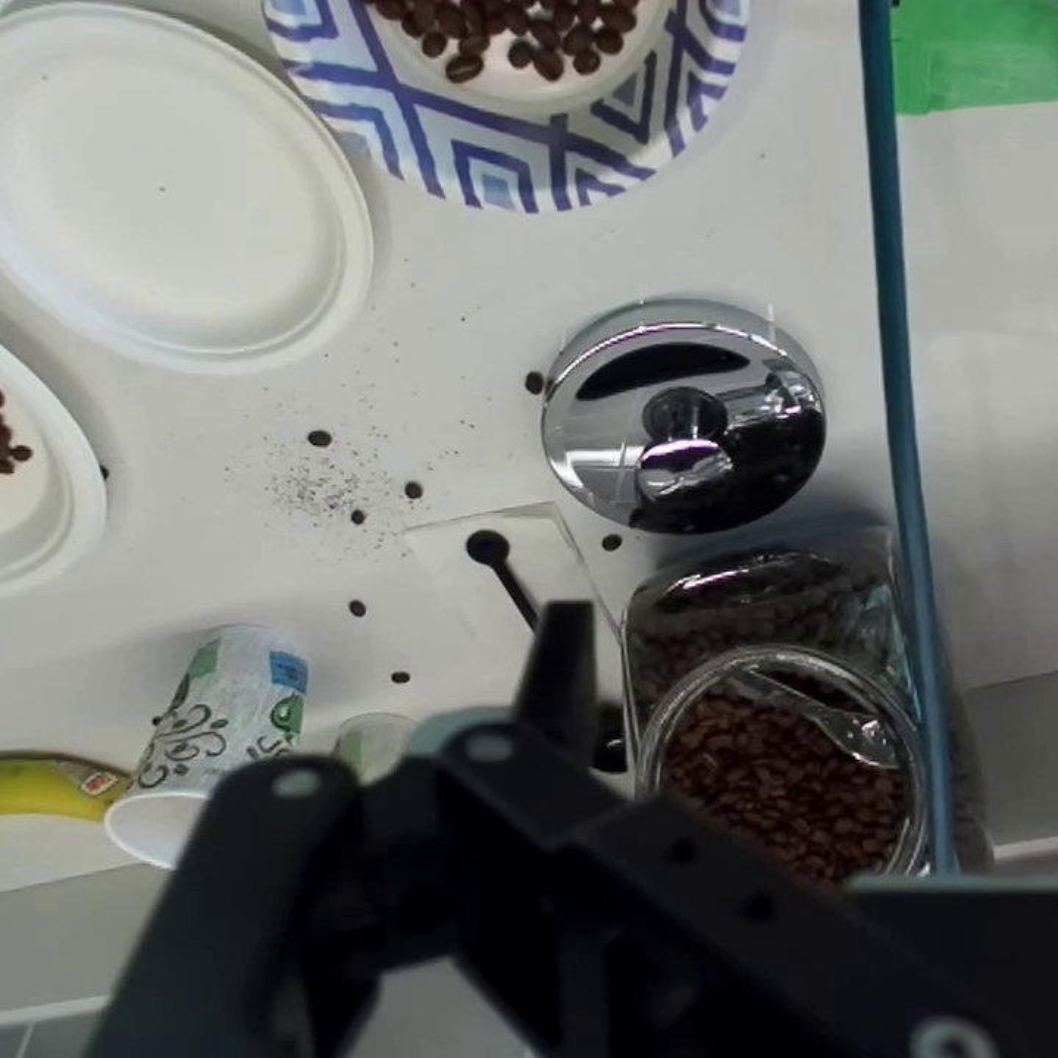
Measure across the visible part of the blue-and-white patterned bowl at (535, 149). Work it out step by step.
Physical span ≈ 13.0 cm
Edges: (310, 106), (714, 106)
Span in the image = 714 - 310 = 404 px
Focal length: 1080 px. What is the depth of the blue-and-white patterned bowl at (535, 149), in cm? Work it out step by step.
Distance = focal length * physical span / span in the image = 1080 * 13.0 / 404 = 34.8 cm
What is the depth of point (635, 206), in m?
0.414
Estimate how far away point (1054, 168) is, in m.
0.403
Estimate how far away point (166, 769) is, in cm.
52.9
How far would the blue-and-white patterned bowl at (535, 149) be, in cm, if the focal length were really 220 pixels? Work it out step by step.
Distance = focal length * physical span / span in the image = 220 * 13.0 / 404 = 7.1 cm
